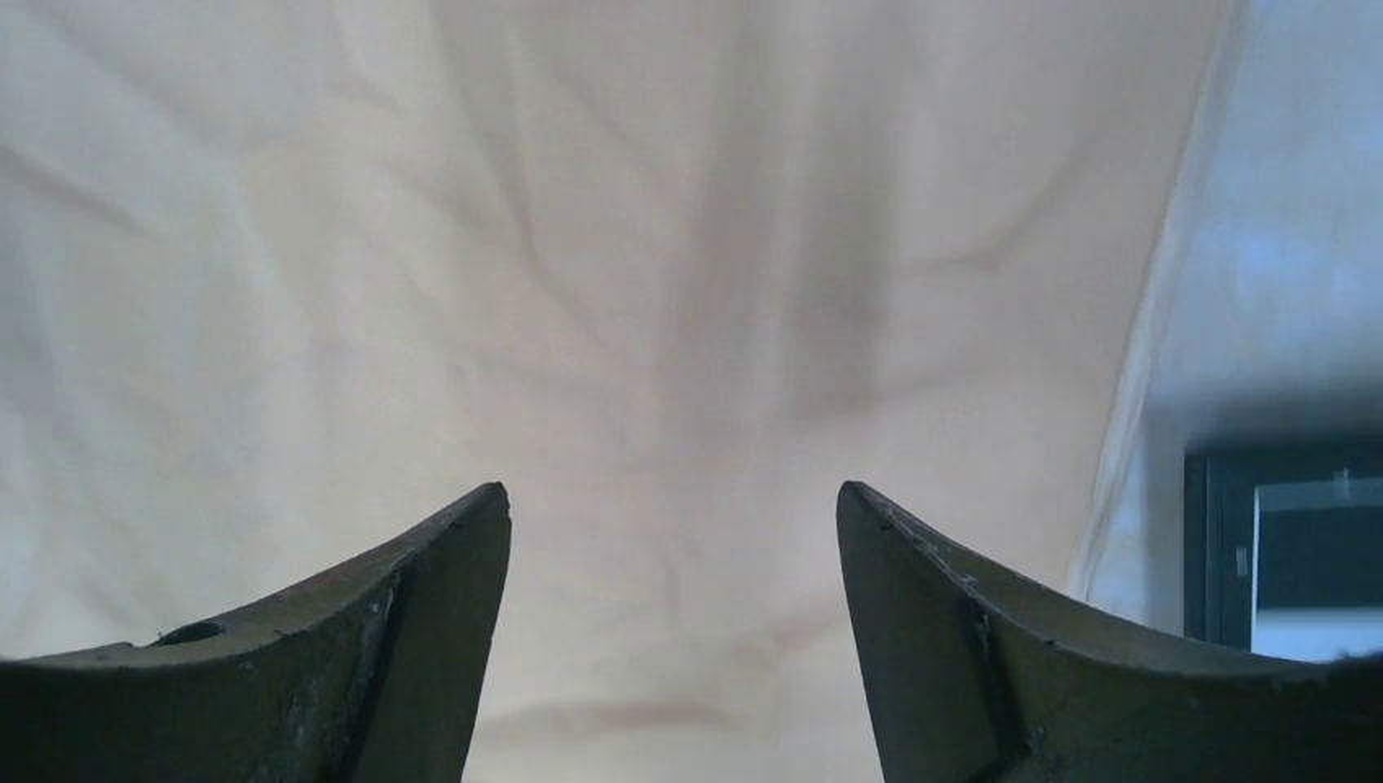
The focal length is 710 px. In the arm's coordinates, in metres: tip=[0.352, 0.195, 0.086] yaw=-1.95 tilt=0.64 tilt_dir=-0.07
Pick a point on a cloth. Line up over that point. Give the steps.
Cloth: at (664, 260)
Spot straight below the gripper: (730, 399)
Error right in the image ≈ -0.021 m
Error up in the image ≈ 0.042 m
Image right, in the arm's axes = (cos(yaw), sin(yaw)) = (cos(-1.95), sin(-1.95)) = (-0.370, -0.929)
Image up, in the arm's axes = (-sin(yaw), cos(yaw)) = (0.929, -0.370)
Move = error right × image right + error up × image up = -0.021 × (-0.370, -0.929) + 0.042 × (0.929, -0.370) = (0.047, 0.004) m
New position = tip + move = (0.352, 0.195) + (0.047, 0.004) = (0.399, 0.199) m
Distance to move = √(0.047² + 0.004²) = 0.047 m
Already lined up (within 0.02 m)? 0.047 ≥ 0.02, so no
